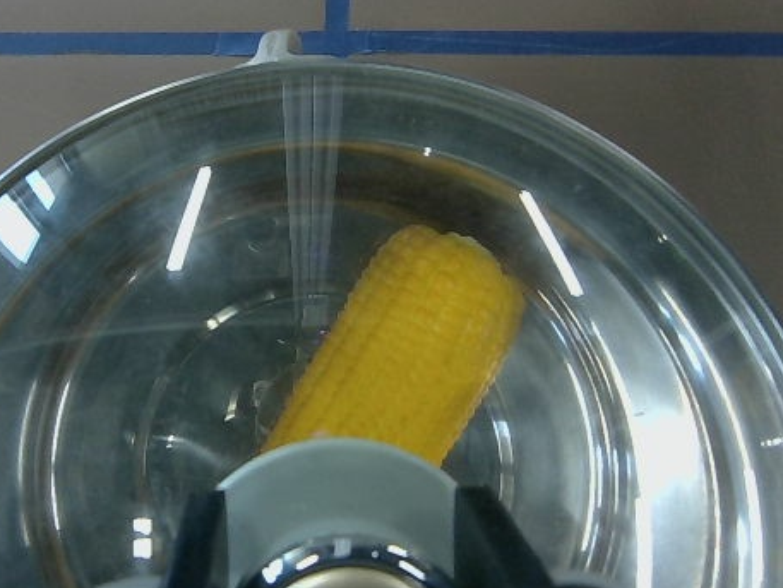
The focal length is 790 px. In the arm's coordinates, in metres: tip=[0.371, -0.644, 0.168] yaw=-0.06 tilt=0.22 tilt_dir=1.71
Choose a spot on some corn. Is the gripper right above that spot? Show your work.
Corn: pixel (413, 345)
Where the gripper would land: (339, 532)
Offset right in the image ≈ 0.024 m
Offset up in the image ≈ 0.036 m
Image right, in the arm's axes = (cos(yaw), sin(yaw)) = (cos(-0.06), sin(-0.06)) = (0.998, -0.060)
Image up, in the arm's axes = (-sin(yaw), cos(yaw)) = (0.060, 0.998)
Move = offset right × image right + offset up × image up = 0.024 × (0.998, -0.060) + 0.036 × (0.060, 0.998) = (0.026, 0.034) m
New position = tip + move = (0.371, -0.644) + (0.026, 0.034) = (0.397, -0.610) m
Distance to move = √(0.026² + 0.034²) = 0.043 m
Lined up (within 0.02 m)? 0.043 ≥ 0.02, so no
